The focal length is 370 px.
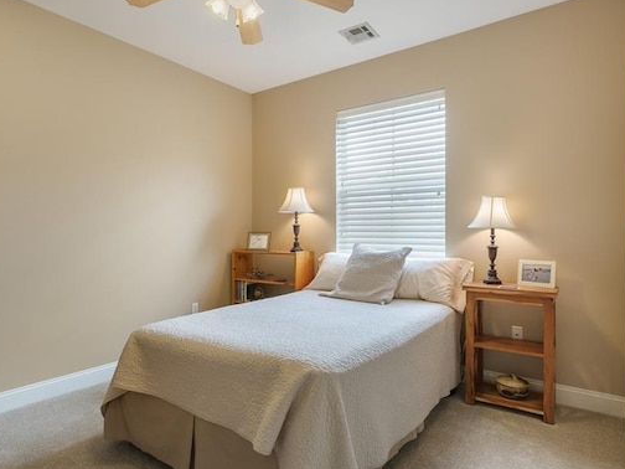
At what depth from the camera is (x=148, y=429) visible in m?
1.92

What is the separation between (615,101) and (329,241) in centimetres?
243

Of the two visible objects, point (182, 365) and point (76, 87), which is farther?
point (76, 87)

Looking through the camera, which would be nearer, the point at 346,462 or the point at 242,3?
the point at 346,462

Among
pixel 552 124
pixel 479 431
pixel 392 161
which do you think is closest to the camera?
pixel 479 431

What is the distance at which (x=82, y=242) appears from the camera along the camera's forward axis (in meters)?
2.91

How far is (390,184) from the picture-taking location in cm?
340

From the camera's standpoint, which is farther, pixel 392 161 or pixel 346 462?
pixel 392 161

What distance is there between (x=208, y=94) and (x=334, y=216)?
1779 millimetres

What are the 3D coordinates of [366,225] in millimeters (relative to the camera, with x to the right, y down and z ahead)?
(519, -87, 3552)

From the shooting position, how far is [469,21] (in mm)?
2806

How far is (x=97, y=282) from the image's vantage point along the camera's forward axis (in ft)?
9.86

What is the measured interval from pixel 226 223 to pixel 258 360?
267 centimetres

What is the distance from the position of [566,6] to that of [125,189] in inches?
140

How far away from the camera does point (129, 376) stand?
1922mm

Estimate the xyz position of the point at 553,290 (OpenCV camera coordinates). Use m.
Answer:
(1.51, 0.35, 2.30)

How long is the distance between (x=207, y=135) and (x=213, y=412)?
2.93 metres

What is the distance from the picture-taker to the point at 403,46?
3.18m

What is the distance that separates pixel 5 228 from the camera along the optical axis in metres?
2.53

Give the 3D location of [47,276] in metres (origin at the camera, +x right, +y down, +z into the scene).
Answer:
(-1.90, 0.30, 2.73)

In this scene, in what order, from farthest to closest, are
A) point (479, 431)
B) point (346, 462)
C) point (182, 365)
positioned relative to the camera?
1. point (479, 431)
2. point (182, 365)
3. point (346, 462)

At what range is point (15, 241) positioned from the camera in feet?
8.44

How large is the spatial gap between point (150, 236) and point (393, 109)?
2.45 metres
